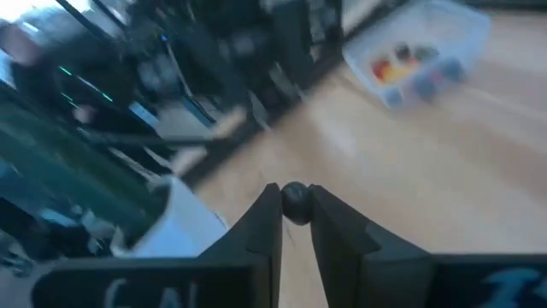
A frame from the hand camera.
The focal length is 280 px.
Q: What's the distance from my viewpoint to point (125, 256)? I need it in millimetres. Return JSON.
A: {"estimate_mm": 372}
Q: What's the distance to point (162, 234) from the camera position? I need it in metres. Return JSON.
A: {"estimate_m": 0.38}
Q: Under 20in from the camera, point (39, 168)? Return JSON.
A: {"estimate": true}
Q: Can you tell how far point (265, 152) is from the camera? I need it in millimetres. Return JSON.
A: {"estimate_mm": 592}
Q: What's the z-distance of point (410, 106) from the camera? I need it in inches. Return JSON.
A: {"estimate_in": 17}
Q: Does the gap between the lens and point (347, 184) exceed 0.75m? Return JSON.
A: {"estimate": false}
